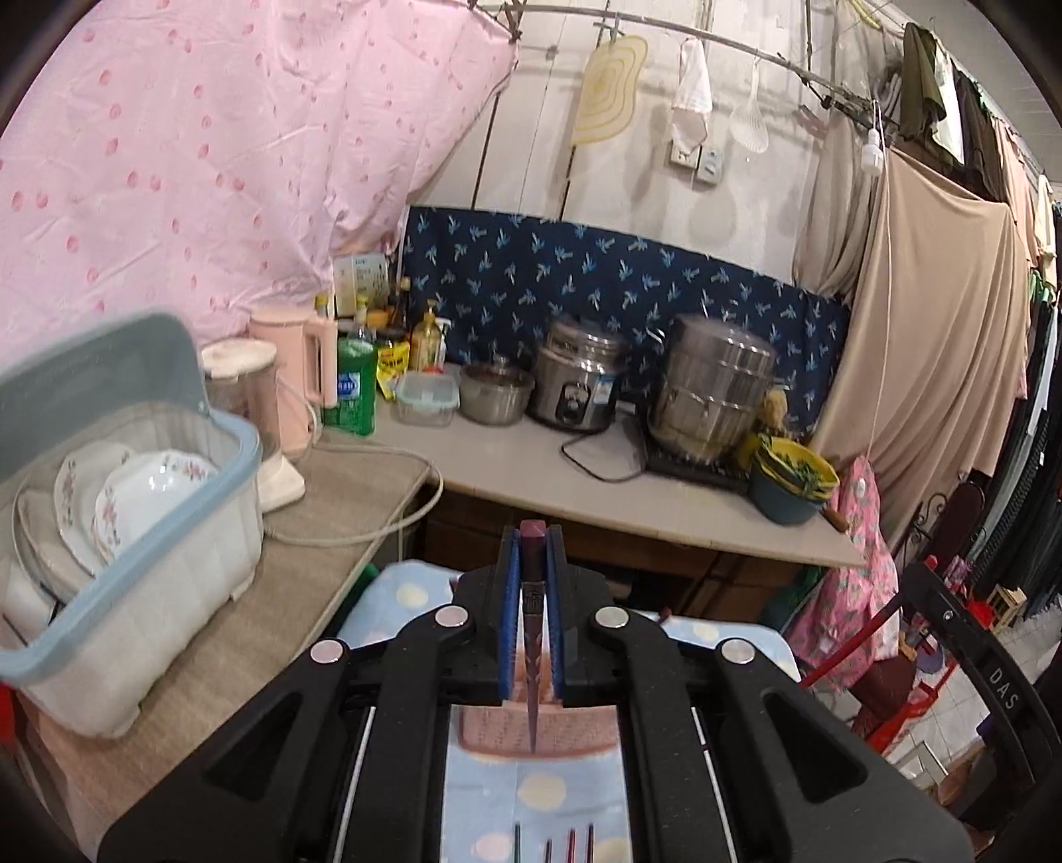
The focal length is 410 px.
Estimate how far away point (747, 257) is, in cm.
112.1
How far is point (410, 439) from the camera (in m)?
0.85
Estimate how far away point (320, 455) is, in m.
0.67
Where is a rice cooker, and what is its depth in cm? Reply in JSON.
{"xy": [581, 364], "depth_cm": 95.6}
